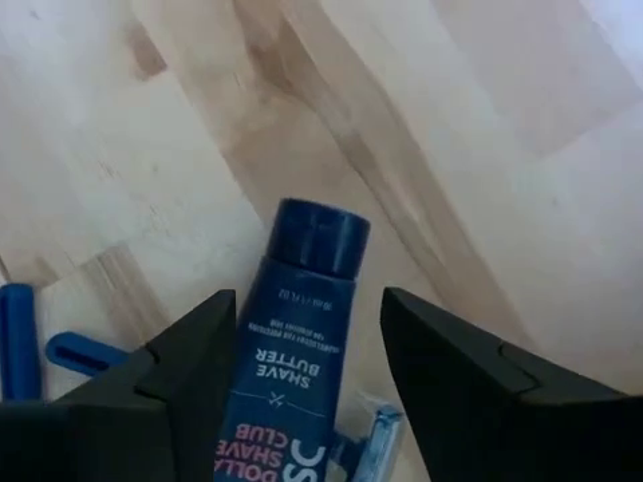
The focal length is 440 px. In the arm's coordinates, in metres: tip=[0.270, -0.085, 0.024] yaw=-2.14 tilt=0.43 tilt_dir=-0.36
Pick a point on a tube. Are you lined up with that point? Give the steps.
Tube: pixel (273, 442)
Where the gripper would land: (318, 307)
Gap right in the picture ≈ -0.011 m
Gap up in the picture ≈ -0.033 m
Picture right, in the arm's axes = (cos(yaw), sin(yaw)) = (cos(-2.14), sin(-2.14)) = (-0.539, -0.842)
Picture up, in the arm's axes = (-sin(yaw), cos(yaw)) = (0.842, -0.539)
Move = gap right × picture right + gap up × picture up = -0.011 × (-0.539, -0.842) + (-0.033) × (0.842, -0.539) = (-0.022, 0.027) m
New position = tip + move = (0.270, -0.085) + (-0.022, 0.027) = (0.248, -0.058) m
Distance to move = √((-0.022)² + 0.027²) = 0.035 m
Lined up (within 0.02 m)? 0.035 ≥ 0.02, so no
